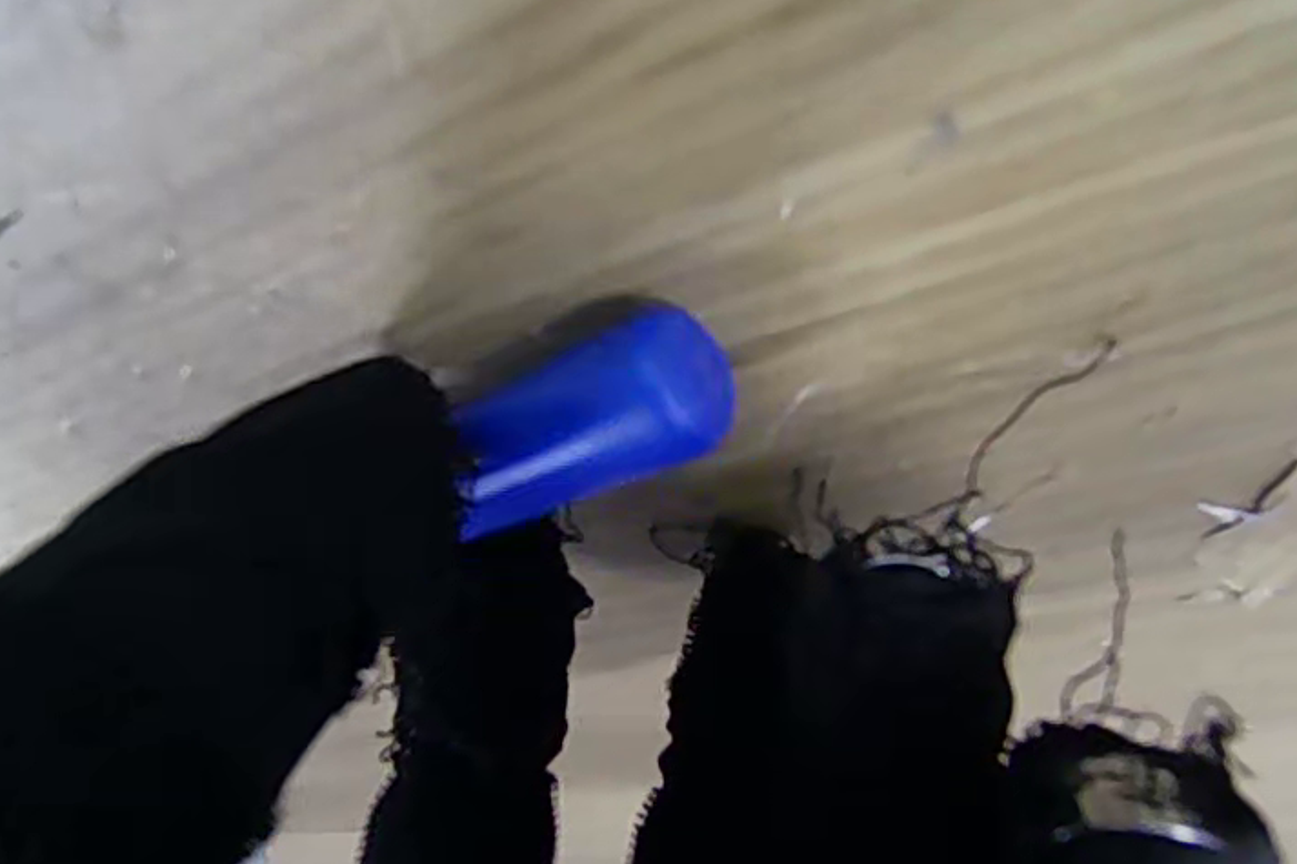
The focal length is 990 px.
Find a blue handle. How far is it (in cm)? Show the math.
Location: (621, 410)
Edge pixels: (560, 353), (610, 487)
Span in pixels = √((610 − 560)² + (487 − 353)²) = 143 px
Physical span ≈ 1.4 cm
Distance from the camera = focal length × physical span / span in pixels = 990 × 1.4 / 143 = 9.7 cm
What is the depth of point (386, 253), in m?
0.093
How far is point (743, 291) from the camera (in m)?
0.093
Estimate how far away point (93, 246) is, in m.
0.096
